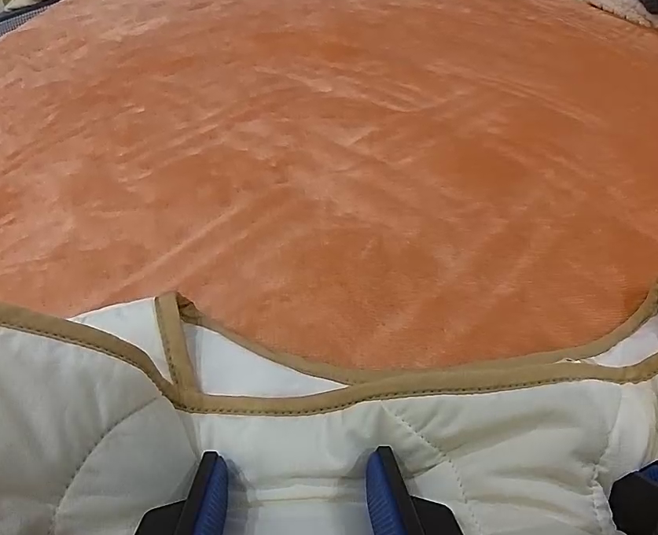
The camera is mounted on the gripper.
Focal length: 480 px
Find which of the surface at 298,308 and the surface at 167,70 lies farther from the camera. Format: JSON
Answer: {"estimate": "surface at 167,70"}
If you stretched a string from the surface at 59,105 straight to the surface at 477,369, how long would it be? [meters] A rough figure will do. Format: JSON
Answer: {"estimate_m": 0.34}
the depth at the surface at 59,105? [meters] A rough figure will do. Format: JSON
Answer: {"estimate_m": 0.31}
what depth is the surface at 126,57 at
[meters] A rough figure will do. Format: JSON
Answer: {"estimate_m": 0.39}
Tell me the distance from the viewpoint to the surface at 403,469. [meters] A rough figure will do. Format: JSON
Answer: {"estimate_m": 0.11}
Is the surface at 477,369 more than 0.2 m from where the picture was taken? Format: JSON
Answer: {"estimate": false}
